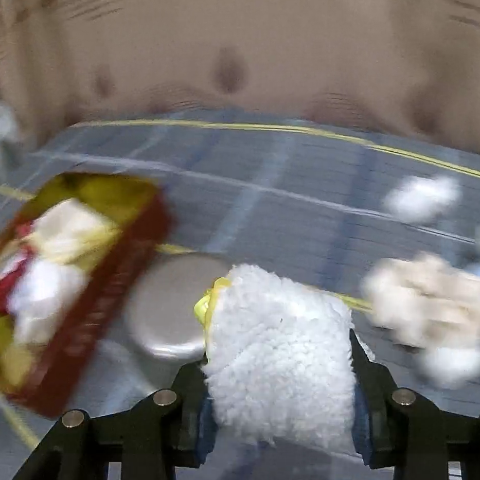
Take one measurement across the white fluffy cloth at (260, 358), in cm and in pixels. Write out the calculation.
Actual span ≈ 4.3 cm
Opposite edges: (206, 357), (351, 360)
Apparent span = √((351 − 206)² + (360 − 357)²) = 145 px
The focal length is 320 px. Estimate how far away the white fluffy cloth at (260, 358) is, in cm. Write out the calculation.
Depth = focal length × actual span ÷ apparent span = 320 × 4.3 ÷ 145 = 9.5 cm
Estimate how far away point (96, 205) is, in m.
0.332
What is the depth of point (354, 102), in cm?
37.8
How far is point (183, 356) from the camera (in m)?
0.178
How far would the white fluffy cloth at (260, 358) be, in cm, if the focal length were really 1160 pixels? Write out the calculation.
Depth = focal length × actual span ÷ apparent span = 1160 × 4.3 ÷ 145 = 34.4 cm
